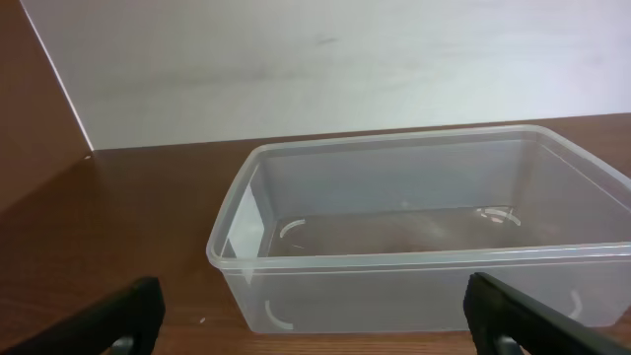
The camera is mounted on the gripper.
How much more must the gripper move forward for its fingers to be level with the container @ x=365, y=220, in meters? 0.261 meters
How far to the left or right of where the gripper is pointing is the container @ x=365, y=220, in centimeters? Right 5.9 centimeters
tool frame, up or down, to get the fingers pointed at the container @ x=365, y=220 Down
